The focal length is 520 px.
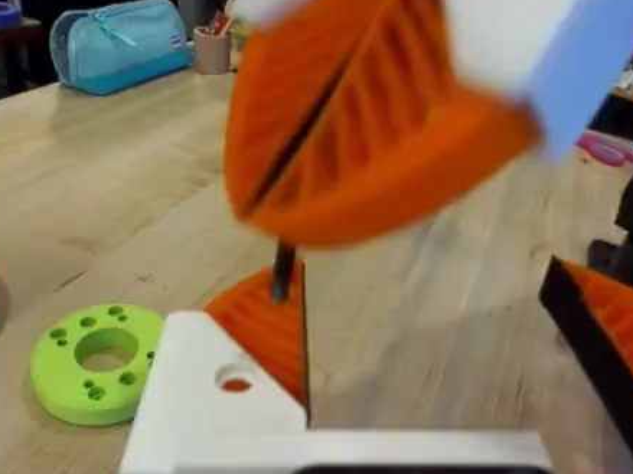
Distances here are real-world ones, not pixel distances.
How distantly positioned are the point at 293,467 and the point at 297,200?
4.5 cm

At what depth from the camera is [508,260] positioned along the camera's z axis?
1.636 ft

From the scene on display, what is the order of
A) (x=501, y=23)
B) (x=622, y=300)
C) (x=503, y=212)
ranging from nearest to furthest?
(x=501, y=23), (x=622, y=300), (x=503, y=212)

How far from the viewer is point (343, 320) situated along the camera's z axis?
0.399 m

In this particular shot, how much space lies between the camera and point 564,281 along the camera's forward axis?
133mm

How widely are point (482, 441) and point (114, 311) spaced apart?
31.4 centimetres

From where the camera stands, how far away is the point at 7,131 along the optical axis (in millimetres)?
559

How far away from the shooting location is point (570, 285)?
13.0cm

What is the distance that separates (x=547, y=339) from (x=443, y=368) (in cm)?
10.0

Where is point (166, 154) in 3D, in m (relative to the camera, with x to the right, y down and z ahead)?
(-0.164, -0.089, 0.570)

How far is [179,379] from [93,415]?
24.2cm

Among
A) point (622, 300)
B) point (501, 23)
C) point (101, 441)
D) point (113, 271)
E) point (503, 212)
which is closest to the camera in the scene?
point (501, 23)

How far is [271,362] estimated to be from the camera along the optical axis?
0.097m

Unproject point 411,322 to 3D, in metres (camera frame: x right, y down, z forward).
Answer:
(0.074, 0.066, 0.410)

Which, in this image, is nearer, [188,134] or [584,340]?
[584,340]

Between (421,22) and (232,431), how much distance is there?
0.071m

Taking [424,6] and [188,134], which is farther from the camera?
[188,134]

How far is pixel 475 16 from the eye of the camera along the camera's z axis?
7.5cm

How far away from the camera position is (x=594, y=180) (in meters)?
0.682

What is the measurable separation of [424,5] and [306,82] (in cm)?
2.5

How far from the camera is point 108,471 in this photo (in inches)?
11.00

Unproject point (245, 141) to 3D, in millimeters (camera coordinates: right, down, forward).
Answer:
(-14, -19, 104)

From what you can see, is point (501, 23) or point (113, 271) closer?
point (501, 23)
